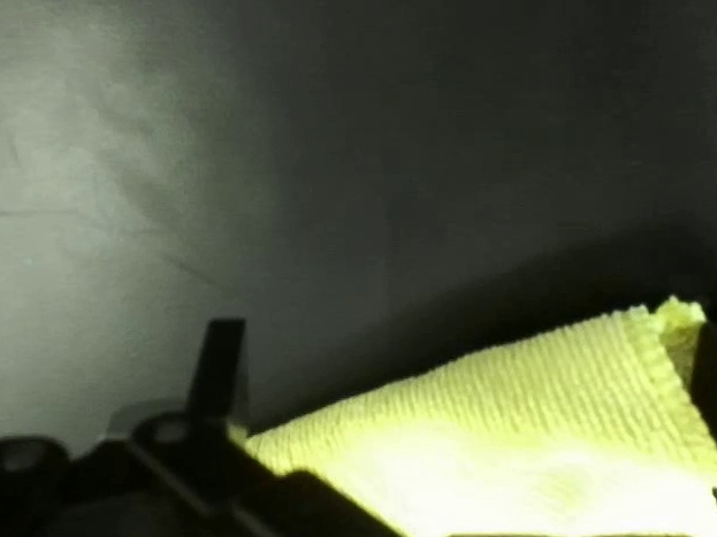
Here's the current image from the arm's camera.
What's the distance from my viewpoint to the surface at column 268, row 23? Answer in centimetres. Approximately 17.0 cm
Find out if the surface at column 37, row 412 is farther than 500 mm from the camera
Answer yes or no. No
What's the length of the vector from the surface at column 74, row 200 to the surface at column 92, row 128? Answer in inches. Approximately 0.8 in
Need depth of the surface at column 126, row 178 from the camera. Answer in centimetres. Approximately 19.2 cm
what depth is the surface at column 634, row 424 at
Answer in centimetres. Approximately 16.5 cm
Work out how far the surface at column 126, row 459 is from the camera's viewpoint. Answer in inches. Approximately 4.4 in
